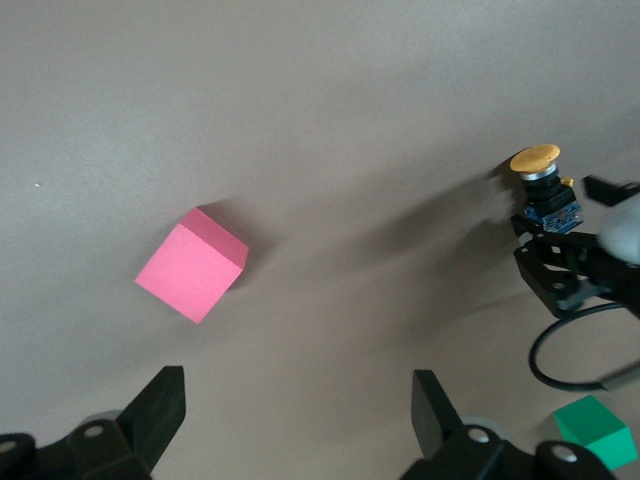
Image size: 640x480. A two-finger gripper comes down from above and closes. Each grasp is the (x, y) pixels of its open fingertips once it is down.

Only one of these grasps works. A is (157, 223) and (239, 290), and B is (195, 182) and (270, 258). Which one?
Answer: A

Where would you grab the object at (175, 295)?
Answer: [[156, 230], [238, 287]]

